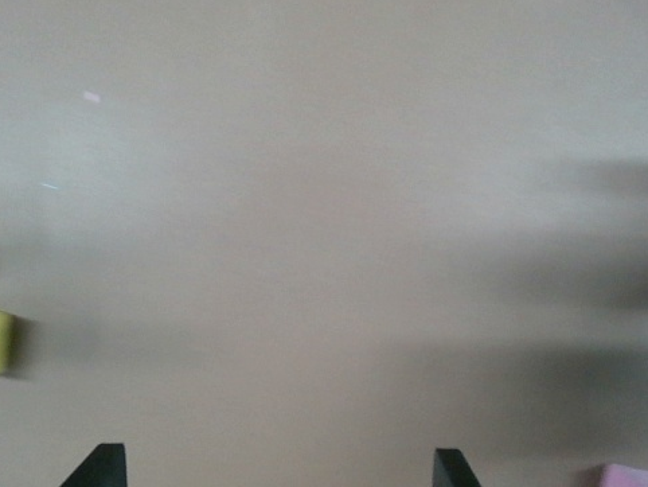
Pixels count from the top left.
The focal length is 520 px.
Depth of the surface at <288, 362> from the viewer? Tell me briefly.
It's 49.3 cm away.
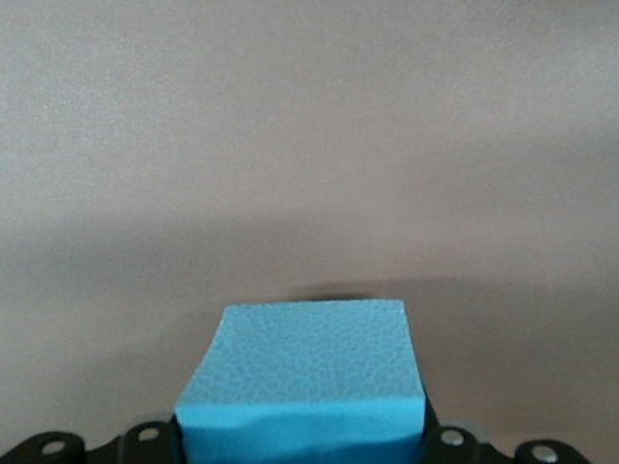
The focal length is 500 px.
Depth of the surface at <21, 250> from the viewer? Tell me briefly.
It's 20.7 cm away.
